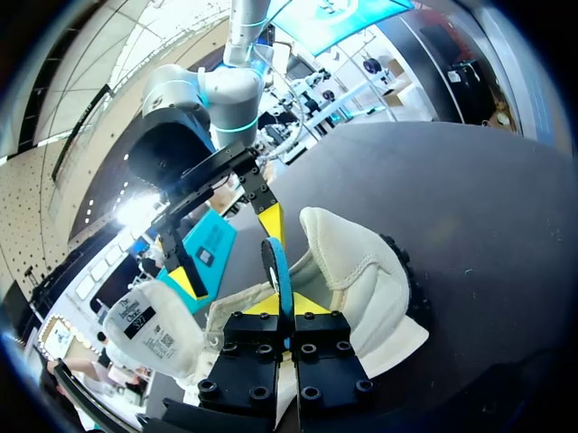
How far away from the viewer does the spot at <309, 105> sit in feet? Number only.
8.8
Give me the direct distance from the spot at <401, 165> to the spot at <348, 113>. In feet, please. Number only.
17.3
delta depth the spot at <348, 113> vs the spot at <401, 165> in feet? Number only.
13.7
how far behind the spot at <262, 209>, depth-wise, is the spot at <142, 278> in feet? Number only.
14.6
